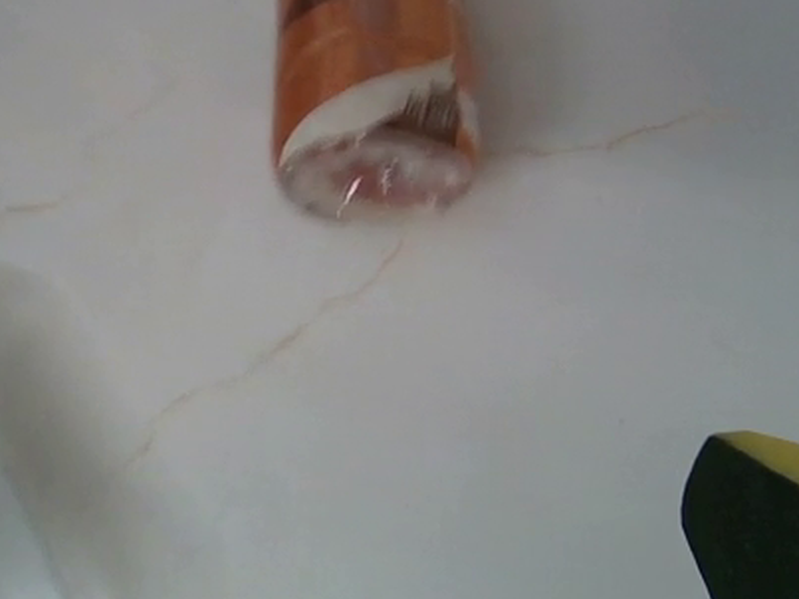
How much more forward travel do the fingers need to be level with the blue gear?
I don't see the blue gear anywhere in the frame.
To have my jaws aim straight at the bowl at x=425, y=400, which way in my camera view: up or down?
No bowl in view, so I can't say.
Find the small brown-labelled plastic coffee bottle. Give the pixel, then the depth in centimeters.
x=373, y=8, 21.3 cm
